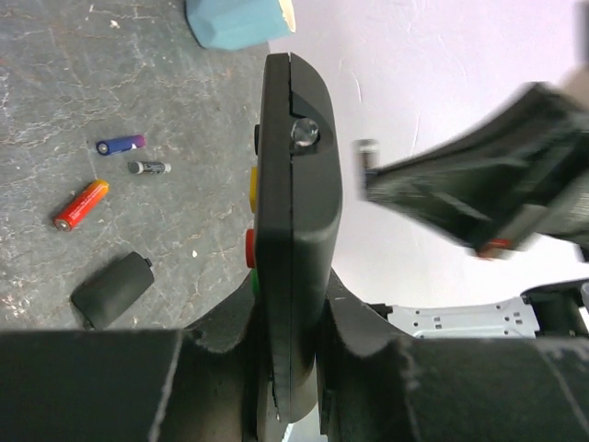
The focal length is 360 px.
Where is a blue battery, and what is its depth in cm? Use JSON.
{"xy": [120, 145], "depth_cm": 25.6}
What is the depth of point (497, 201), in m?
0.223
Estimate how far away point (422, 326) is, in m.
0.481
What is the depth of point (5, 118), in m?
0.189
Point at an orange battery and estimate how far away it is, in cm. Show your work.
Pixel: (95, 192)
Opposite edges: (58, 228), (107, 182)
Span in the image = √((107 - 58)² + (228 - 182)²) = 67 px
True span ≈ 4.3 cm
Depth = focal length · true span / span in the image = 360 · 4.3 / 67 = 23.1 cm
